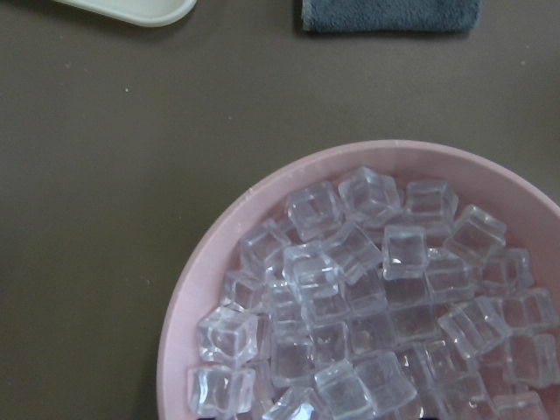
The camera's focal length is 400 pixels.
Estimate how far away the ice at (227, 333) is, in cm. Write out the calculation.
Actual size: about 2.7 cm
Opposite edges: (227, 308), (227, 365)
Size in pixels = 365 - 308 = 57 px
Depth = focal length * actual size / size in pixels = 400 * 2.7 / 57 = 18.9 cm
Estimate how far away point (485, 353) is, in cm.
20.6
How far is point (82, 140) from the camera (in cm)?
27.9
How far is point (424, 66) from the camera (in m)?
0.28
